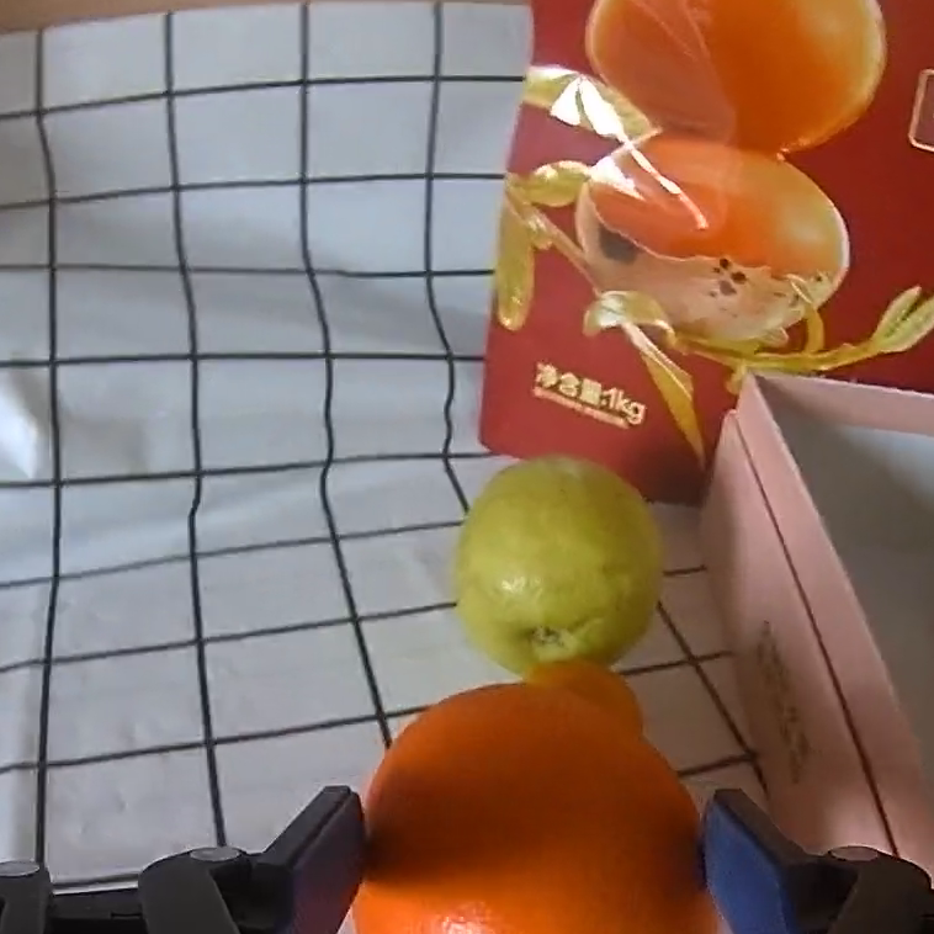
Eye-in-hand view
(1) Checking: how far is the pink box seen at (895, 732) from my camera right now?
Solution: About 17.1 centimetres.
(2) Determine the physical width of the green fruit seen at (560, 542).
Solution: I'd put it at 5.4 centimetres.
